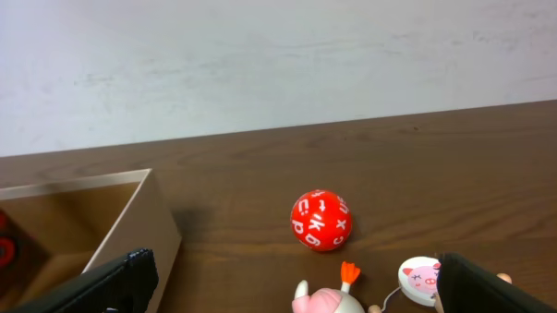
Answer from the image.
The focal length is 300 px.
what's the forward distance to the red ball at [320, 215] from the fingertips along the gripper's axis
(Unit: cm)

Roughly 16.7 cm

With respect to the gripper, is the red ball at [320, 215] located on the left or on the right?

Right

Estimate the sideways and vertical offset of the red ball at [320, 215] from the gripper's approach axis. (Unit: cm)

Right 2.5 cm, down 9.0 cm

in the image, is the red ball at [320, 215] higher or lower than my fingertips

Higher

